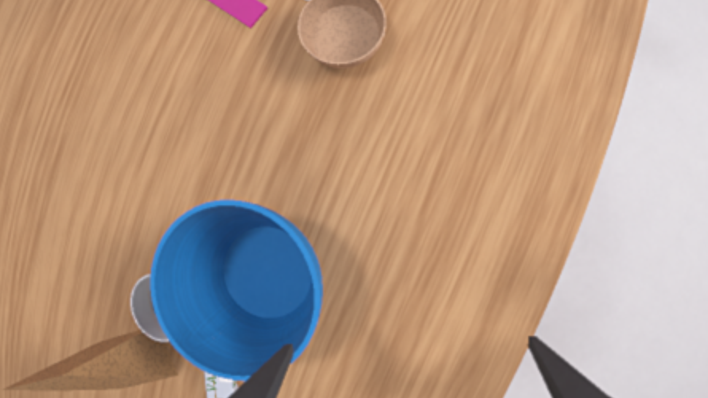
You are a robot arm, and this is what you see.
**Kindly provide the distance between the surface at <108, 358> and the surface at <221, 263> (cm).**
9.9 centimeters

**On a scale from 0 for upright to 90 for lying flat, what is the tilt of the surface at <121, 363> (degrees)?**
0 deg

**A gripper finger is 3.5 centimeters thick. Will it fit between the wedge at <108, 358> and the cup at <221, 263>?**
Yes

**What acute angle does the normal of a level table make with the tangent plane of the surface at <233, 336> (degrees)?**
14 deg

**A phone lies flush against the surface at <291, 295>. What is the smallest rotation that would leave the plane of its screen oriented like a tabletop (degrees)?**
1 deg

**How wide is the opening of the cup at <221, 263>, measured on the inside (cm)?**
8.9 centimeters

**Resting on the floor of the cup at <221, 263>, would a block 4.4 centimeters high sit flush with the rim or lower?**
Yes

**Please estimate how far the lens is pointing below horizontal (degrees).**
85 deg

